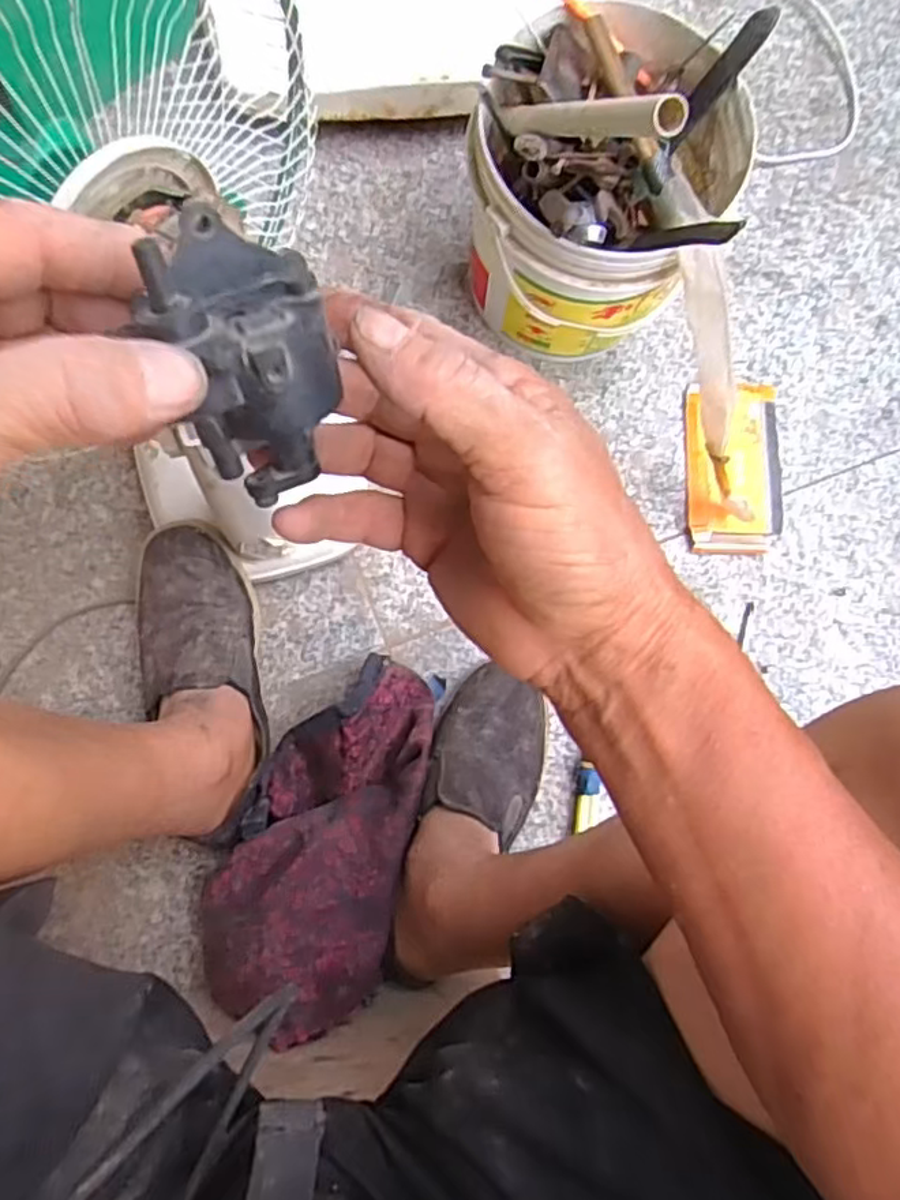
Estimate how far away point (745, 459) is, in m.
0.69
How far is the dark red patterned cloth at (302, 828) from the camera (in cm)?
58.8
